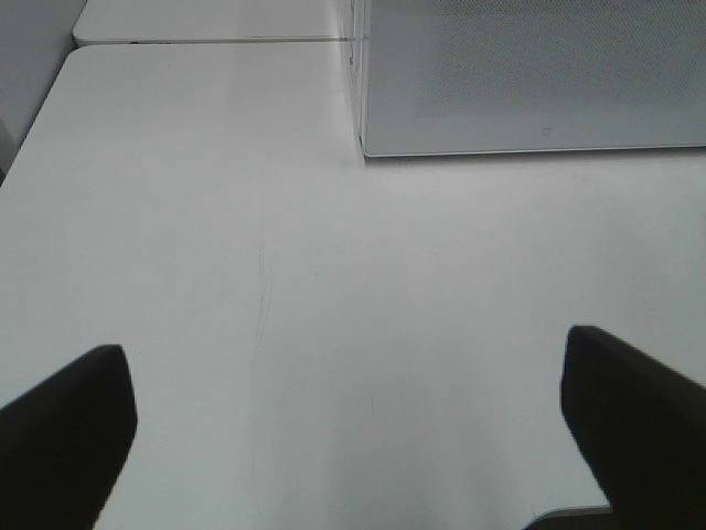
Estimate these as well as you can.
**Question:** Would the point at (x=542, y=181) be farther from the viewpoint than the point at (x=488, y=487)?
**Answer:** Yes.

**Question:** Say which is more distant from the camera: the point at (x=430, y=494) or the point at (x=548, y=138).
**Answer:** The point at (x=548, y=138) is the farther one.

**Question:** What's the depth to the point at (x=521, y=21)?
**Answer:** The camera is 0.427 m from the point at (x=521, y=21).

**Question:** the point at (x=351, y=255) vs the point at (x=218, y=486), which is further away
**Answer:** The point at (x=351, y=255) is the more distant one.

**Question:** Estimate the real-world distance between the point at (x=488, y=487) and the point at (x=548, y=138).
**Answer:** Somewhere around 0.322 m.

